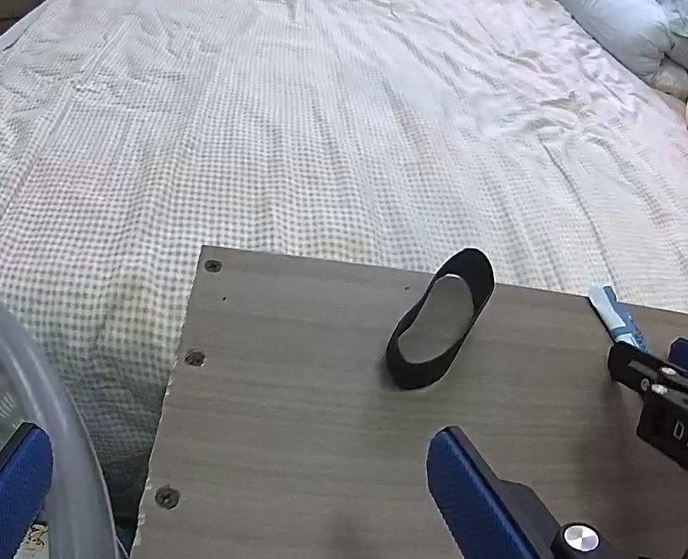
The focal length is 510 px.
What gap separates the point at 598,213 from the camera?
1.634ft

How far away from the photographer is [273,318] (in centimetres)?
20.9

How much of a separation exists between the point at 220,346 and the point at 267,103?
37.0 cm

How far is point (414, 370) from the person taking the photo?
193mm

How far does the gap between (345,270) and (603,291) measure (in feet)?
0.49

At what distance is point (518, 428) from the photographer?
19.8 centimetres

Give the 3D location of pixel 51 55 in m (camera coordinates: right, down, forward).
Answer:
(-0.349, -0.287, 0.512)

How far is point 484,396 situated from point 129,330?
8.74 inches

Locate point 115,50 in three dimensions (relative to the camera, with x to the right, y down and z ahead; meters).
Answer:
(-0.272, -0.292, 0.543)

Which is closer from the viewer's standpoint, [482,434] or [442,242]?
[482,434]

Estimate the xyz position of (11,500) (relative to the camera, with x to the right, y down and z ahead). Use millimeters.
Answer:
(-63, 44, 77)

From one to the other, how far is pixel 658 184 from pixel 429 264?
0.45 meters

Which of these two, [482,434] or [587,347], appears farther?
[587,347]

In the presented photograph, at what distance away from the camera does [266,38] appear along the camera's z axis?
2.036 ft

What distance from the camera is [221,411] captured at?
6.97 inches

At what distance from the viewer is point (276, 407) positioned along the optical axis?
0.18 metres

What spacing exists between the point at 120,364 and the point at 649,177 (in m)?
0.67

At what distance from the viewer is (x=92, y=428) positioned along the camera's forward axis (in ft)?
1.08

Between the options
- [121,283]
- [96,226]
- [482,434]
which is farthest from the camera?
[96,226]

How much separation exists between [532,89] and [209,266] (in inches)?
25.41

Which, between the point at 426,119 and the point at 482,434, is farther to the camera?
the point at 426,119

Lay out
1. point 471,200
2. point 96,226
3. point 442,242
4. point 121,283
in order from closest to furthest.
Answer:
point 121,283 → point 96,226 → point 442,242 → point 471,200

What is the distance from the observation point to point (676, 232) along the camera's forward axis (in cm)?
51.8
